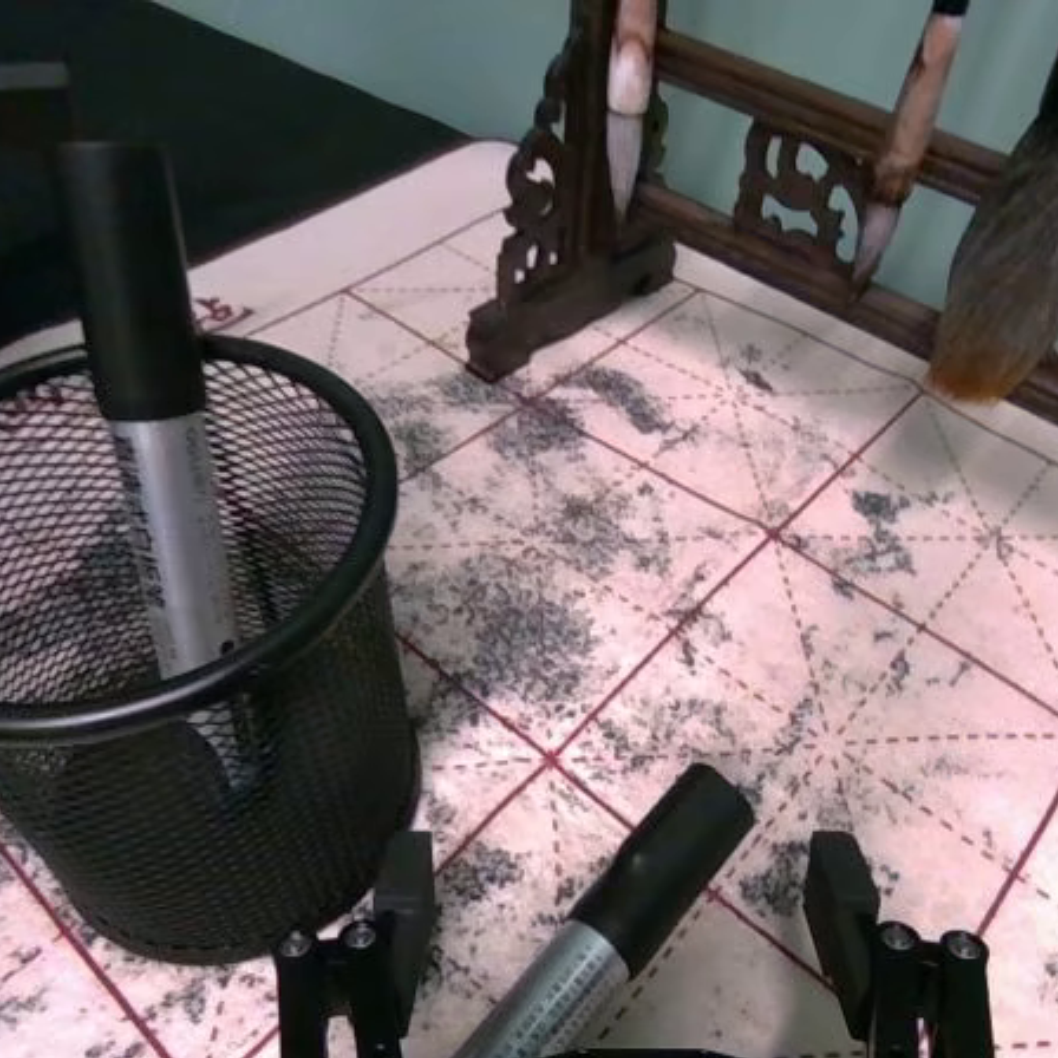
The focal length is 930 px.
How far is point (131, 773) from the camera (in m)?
0.138
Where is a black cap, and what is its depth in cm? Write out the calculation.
Position in the image: (695, 825)
Endpoints: (608, 938), (728, 783)
Apparent span = sqrt((728 - 608)**2 + (938 - 783)**2) = 196 px
Real span ~ 4.4 cm
Distance from the camera = focal length * real span / apparent span = 930 * 4.4 / 196 = 20.9 cm
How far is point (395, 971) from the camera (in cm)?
13.6
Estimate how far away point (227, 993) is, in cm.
18.7
